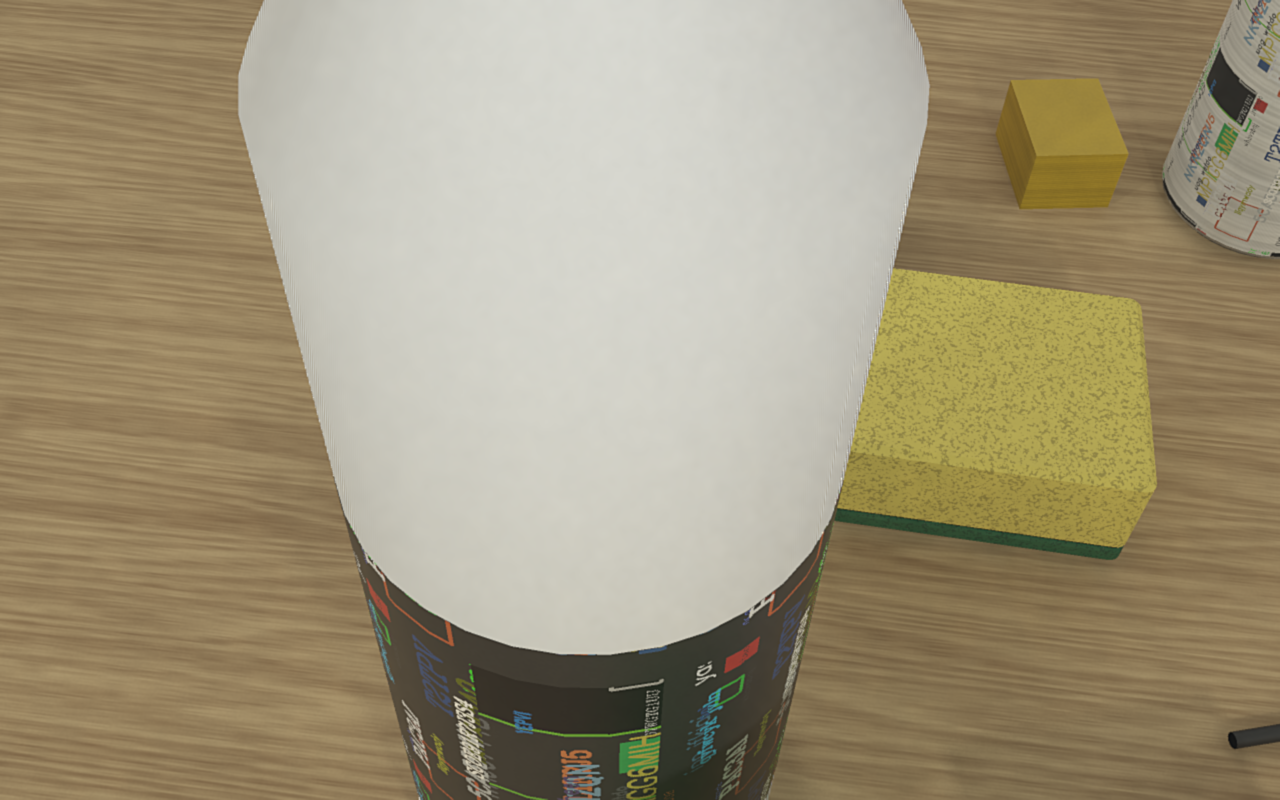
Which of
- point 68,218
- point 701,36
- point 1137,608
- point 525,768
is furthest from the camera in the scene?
point 68,218

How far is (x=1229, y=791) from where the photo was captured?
1.195 ft

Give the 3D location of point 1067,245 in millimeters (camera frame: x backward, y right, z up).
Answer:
(-488, 150, 54)

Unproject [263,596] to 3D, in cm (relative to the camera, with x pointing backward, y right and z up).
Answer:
(-39.4, -10.7, -5.6)

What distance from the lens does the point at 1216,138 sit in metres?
0.463

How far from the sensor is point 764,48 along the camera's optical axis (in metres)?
0.146

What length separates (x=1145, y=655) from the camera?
389mm

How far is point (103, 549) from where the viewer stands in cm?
40.3

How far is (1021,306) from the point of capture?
418 millimetres

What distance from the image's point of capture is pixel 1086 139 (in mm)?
485

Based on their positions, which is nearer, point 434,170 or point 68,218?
point 434,170

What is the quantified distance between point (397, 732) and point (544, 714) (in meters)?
0.152

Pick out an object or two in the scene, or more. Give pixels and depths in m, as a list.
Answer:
- block (1060, 144): 0.483 m

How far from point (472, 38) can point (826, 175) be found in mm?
42

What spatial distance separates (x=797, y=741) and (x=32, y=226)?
0.316 metres

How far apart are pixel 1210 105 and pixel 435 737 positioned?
34.5 centimetres

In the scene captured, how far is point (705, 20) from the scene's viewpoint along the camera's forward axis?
5.58 inches

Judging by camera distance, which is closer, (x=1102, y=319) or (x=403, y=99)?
(x=403, y=99)
